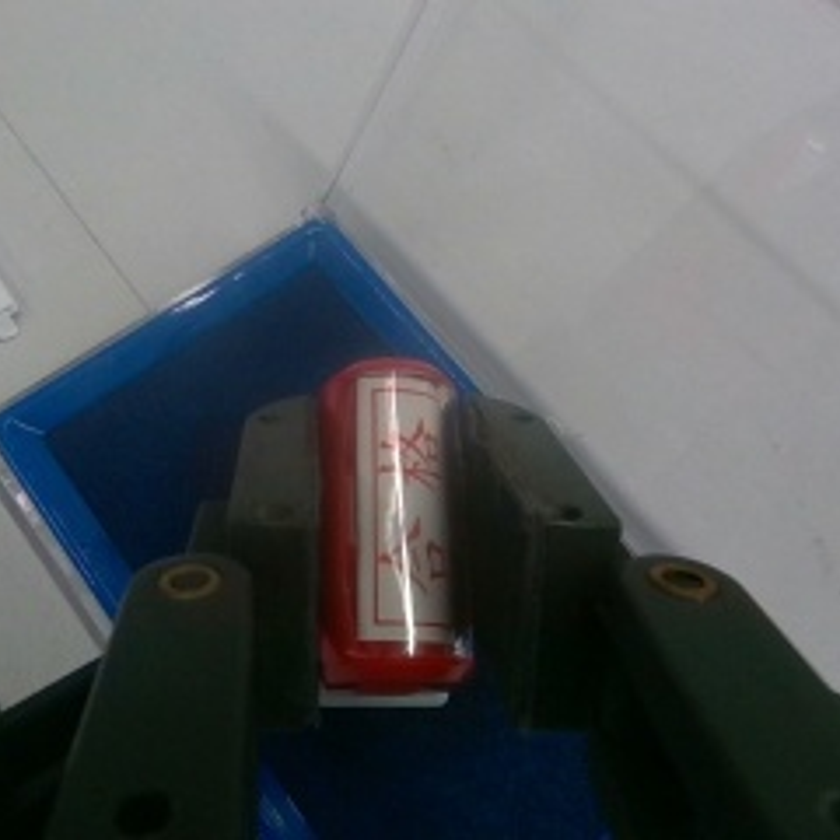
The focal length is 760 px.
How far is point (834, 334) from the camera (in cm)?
18.3
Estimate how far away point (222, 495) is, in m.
0.143
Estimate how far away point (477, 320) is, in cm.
17.7
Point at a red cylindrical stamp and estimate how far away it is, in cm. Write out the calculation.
Position in the image: (397, 652)
Endpoints: (392, 358), (397, 691)
Size in pixels = sqrt((397 - 392)^2 + (691 - 358)^2) = 333 px
Real size ≈ 4.0 cm
Distance from the camera = focal length * real size / size in pixels = 760 * 4.0 / 333 = 9.1 cm
